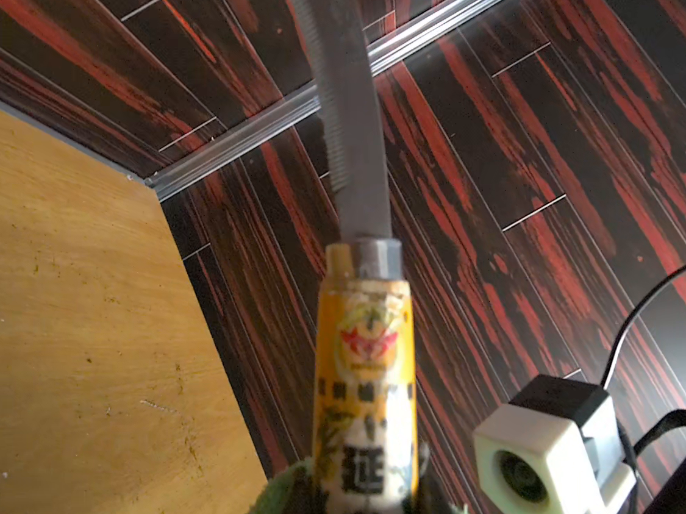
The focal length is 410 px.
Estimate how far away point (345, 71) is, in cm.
7.4
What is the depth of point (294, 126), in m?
0.728
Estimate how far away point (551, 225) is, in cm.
64.2
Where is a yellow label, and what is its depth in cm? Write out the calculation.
Location: (366, 388)
Edge pixels: (313, 450), (416, 450)
Span in the image = 416 - 313 = 103 px
Real span: about 1.8 cm
Distance = focal length * real span / span in the image = 410 * 1.8 / 103 = 7.2 cm
